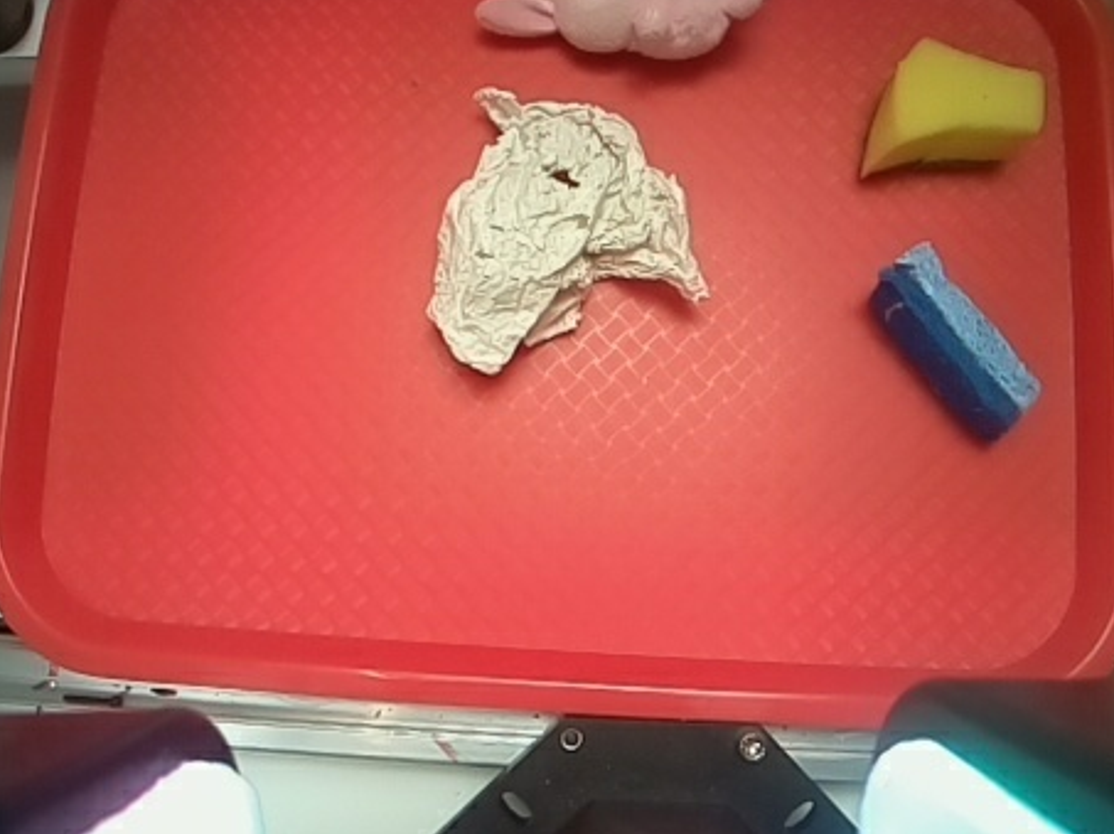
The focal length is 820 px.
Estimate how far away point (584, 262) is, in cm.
26.6
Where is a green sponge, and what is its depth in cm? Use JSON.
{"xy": [952, 109], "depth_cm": 26.6}
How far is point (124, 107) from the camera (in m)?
0.296
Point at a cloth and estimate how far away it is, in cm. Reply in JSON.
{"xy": [552, 230], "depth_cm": 26.1}
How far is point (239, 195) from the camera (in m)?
0.292
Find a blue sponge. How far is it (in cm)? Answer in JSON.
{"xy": [957, 340], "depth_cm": 26.1}
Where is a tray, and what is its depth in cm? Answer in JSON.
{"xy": [281, 579], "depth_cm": 28.0}
